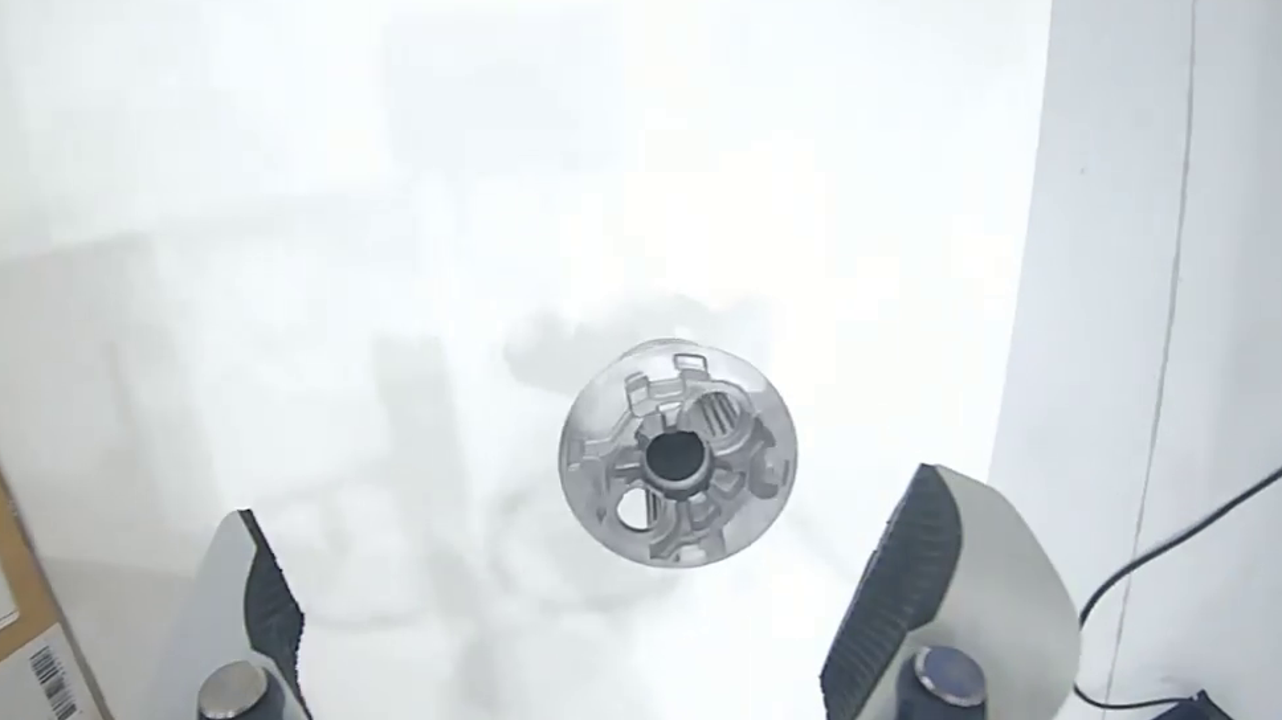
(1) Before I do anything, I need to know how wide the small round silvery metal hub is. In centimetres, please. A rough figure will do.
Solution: around 6 cm
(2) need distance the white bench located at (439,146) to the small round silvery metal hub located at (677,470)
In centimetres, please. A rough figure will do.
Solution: around 12 cm
